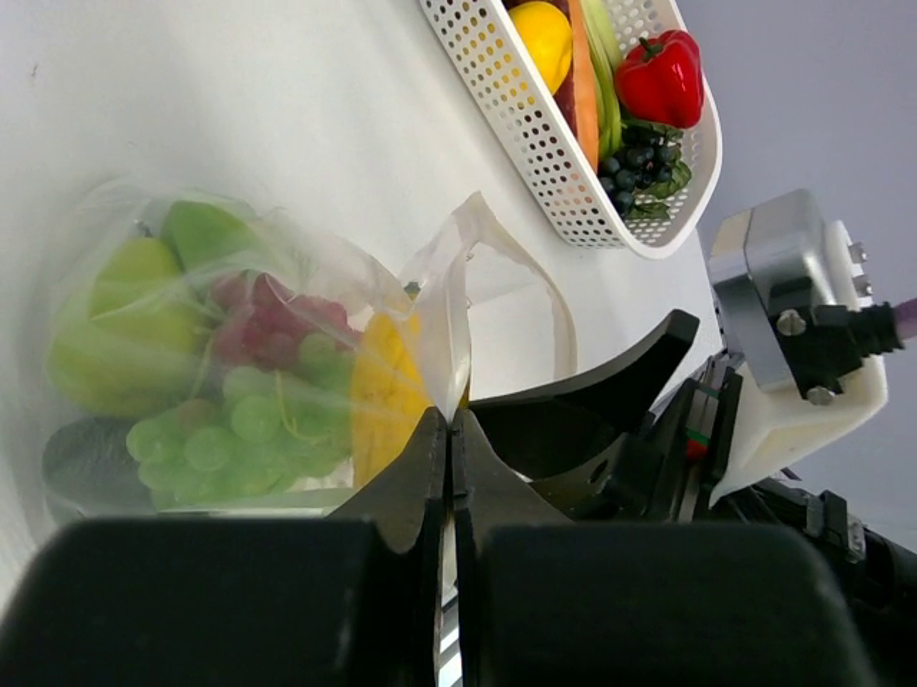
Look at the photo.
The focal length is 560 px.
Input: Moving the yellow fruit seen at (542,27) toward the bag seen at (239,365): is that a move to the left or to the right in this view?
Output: left
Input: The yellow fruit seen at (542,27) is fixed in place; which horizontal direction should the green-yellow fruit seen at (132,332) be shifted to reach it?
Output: right
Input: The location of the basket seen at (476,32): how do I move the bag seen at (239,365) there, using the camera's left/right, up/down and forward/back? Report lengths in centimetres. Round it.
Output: 12 right, then 24 up, then 14 forward
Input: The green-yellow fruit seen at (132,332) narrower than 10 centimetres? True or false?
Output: True.
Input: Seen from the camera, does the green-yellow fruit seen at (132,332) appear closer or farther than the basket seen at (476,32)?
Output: closer
